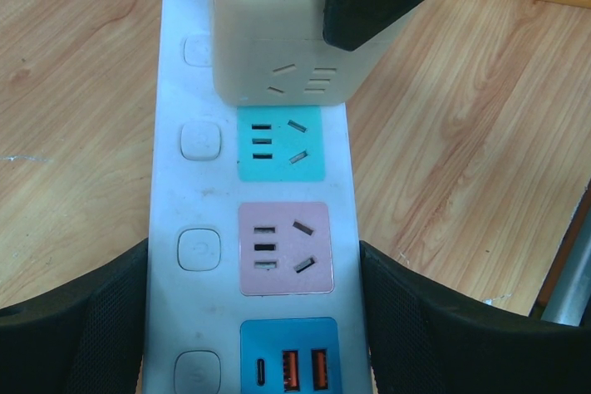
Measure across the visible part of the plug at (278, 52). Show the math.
Actual size: about 5.5 cm
Edges: (212, 52), (384, 52)
Size in the image = 384 - 212 = 172 px
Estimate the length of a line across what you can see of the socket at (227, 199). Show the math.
Actual size: about 7.6 cm
Edges: (150, 199), (354, 199)
Size in the image = 354 - 150 = 204 px
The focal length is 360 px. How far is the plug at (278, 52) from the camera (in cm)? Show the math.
Distance from the camera = focal length * actual size / size in the image = 360 * 5.5 / 172 = 11.5 cm
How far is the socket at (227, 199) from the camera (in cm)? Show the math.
Distance from the camera = focal length * actual size / size in the image = 360 * 7.6 / 204 = 13.4 cm
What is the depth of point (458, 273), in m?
0.17
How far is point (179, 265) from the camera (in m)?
0.13
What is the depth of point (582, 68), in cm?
20.8
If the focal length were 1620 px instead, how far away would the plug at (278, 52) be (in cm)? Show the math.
Distance from the camera = focal length * actual size / size in the image = 1620 * 5.5 / 172 = 51.8 cm
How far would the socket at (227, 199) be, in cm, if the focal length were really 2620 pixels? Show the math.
Distance from the camera = focal length * actual size / size in the image = 2620 * 7.6 / 204 = 97.6 cm
